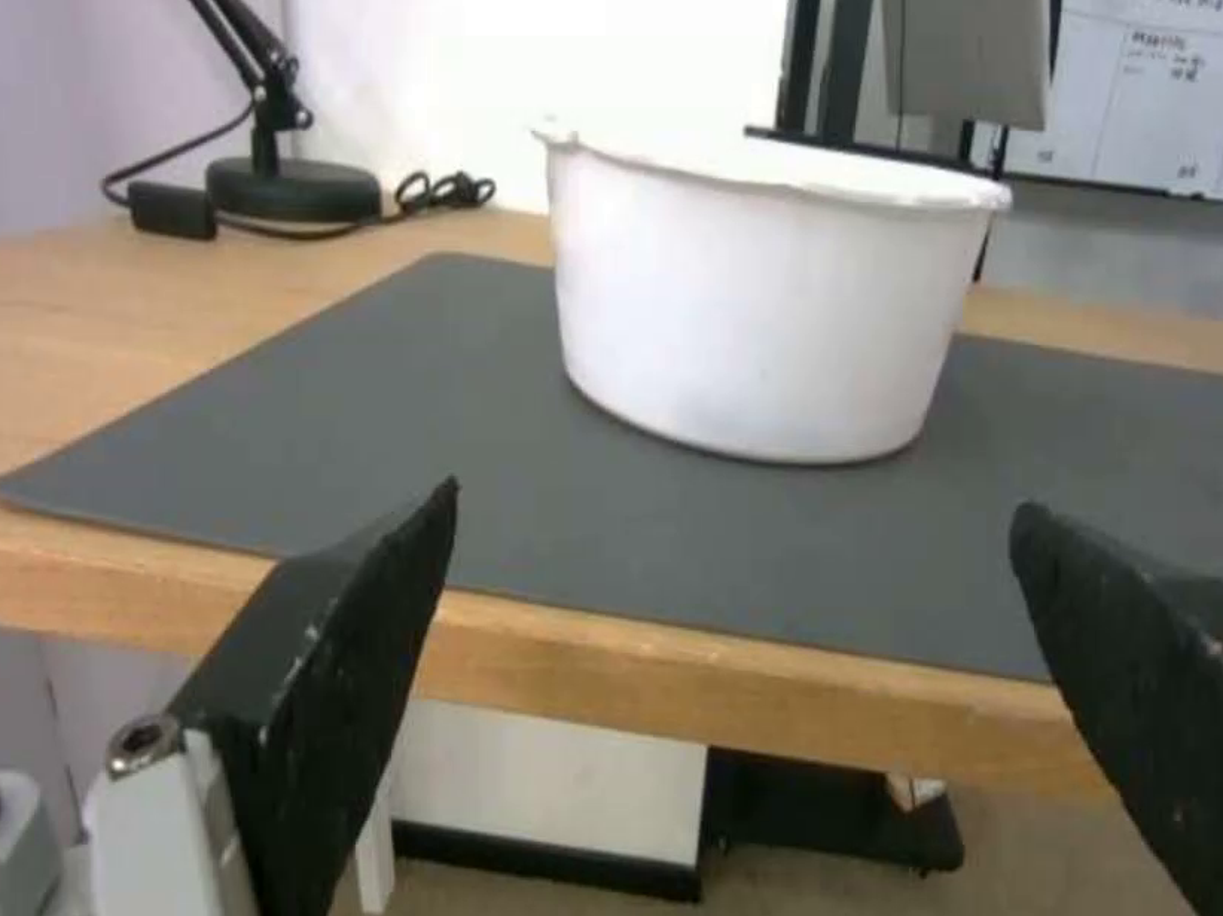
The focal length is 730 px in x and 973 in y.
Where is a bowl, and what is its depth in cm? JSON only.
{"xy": [775, 301], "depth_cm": 28.4}
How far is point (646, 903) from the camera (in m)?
1.130
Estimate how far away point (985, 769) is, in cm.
22.1
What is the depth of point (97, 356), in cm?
33.5
